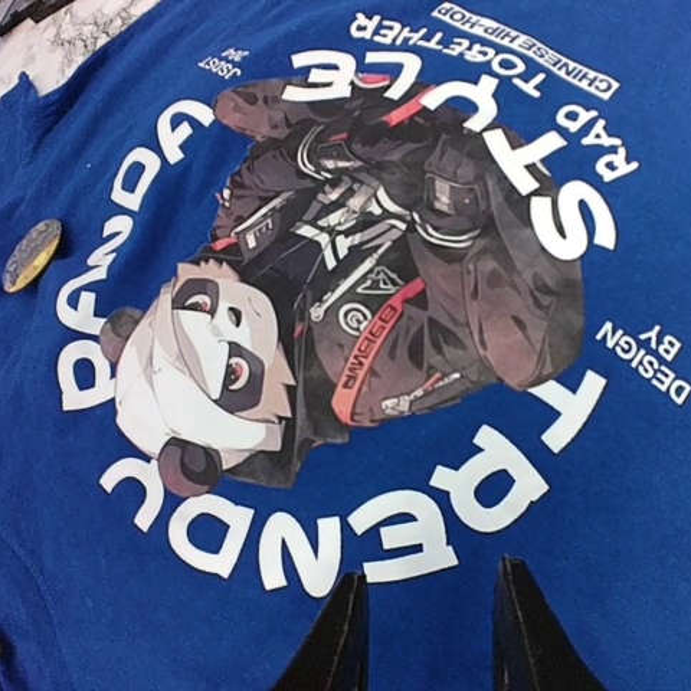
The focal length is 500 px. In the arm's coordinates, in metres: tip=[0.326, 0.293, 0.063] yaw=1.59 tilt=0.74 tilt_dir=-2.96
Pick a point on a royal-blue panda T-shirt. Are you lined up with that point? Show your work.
Royal-blue panda T-shirt: pixel (422, 291)
Where the gripper would land, going straight down: (441, 557)
Error right in the image ≈ -0.004 m
Error up in the image ≈ 0.085 m
Image right, in the arm's axes = (cos(yaw), sin(yaw)) = (cos(1.59), sin(1.59)) = (-0.019, 1.000)
Image up, in the arm's axes = (-sin(yaw), cos(yaw)) = (-1.000, -0.019)
Move = error right × image right + error up × image up = -0.004 × (-0.019, 1.000) + 0.085 × (-1.000, -0.019) = (-0.085, -0.006) m
Goal = tip + move = (0.326, 0.293) + (-0.085, -0.006) = (0.241, 0.287) m
Distance to move = √((-0.085)² + (-0.006)²) = 0.085 m
Lined up (within 0.02 m)? 0.085 ≥ 0.02, so no
